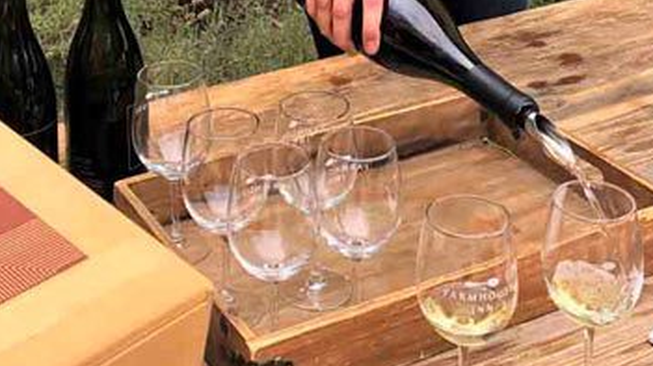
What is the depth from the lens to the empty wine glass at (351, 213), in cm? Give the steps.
Edges: (357, 125), (357, 302)
Real span parallel to the image plane ≈ 16.9 cm
Apparent span = 302 - 125 = 177 px
Focal length ≈ 1320 px
Distance = focal length · real span / apparent span = 1320 · 16.9 / 177 = 126.0 cm
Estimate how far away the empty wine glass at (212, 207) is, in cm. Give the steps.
Edges: (245, 109), (219, 302)
Real span parallel to the image plane ≈ 18.7 cm
Apparent span = √((245 - 219)² + (302 - 109)²) = 195 px
Distance = focal length · real span / apparent span = 1320 · 18.7 / 195 = 126.6 cm
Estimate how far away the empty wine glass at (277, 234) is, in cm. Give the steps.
Edges: (254, 144), (272, 326)
Real span parallel to the image plane ≈ 16.8 cm
Apparent span = √((272 - 254)² + (326 - 144)²) = 183 px
Distance = focal length · real span / apparent span = 1320 · 16.8 / 183 = 121.2 cm
